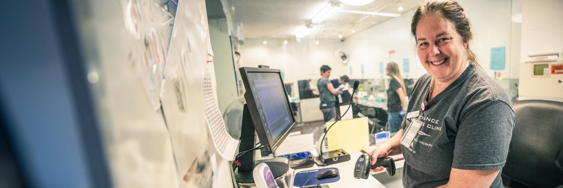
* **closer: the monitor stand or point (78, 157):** point (78, 157)
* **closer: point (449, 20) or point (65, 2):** point (65, 2)
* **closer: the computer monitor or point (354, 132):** computer monitor
